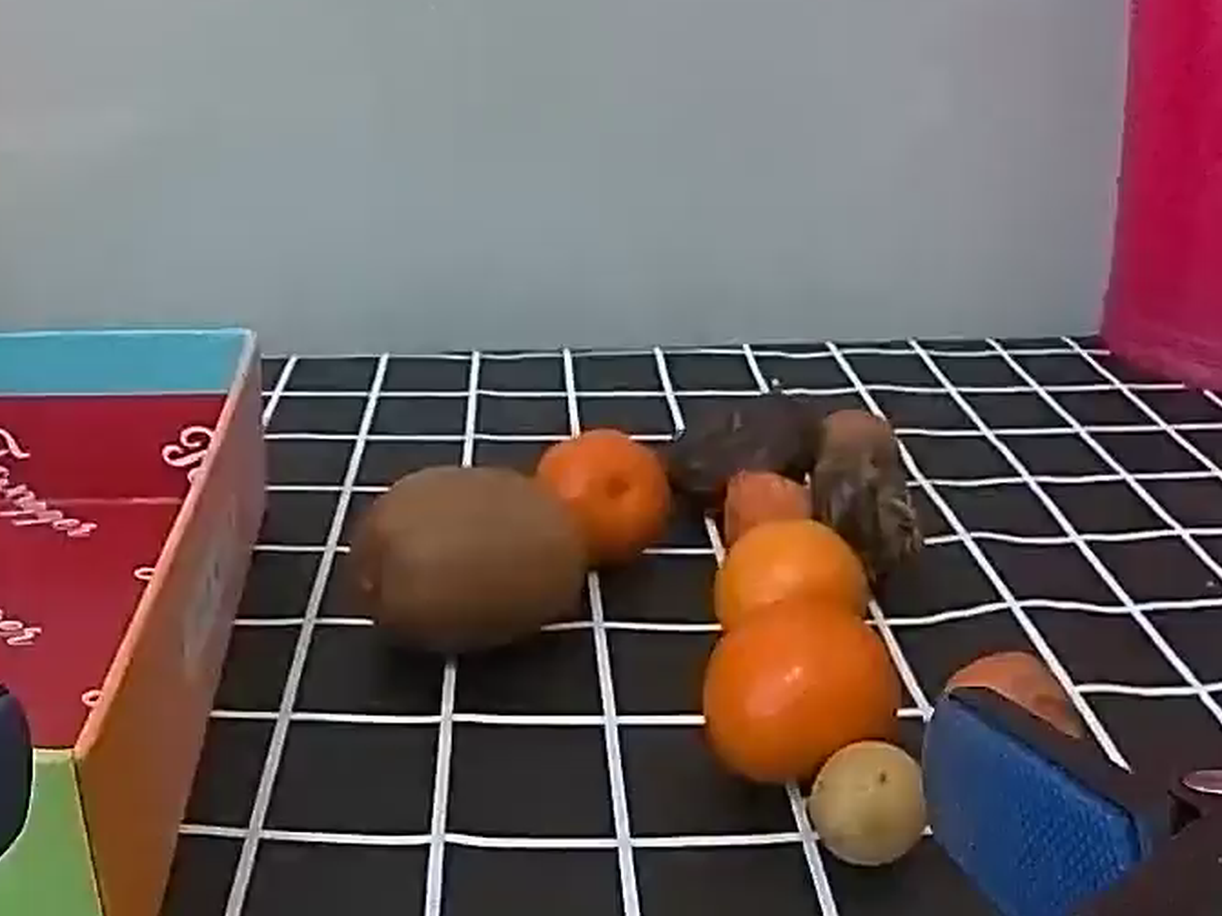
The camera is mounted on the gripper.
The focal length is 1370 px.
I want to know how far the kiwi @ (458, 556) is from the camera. 327mm from the camera.
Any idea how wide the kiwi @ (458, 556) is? 58mm or so.
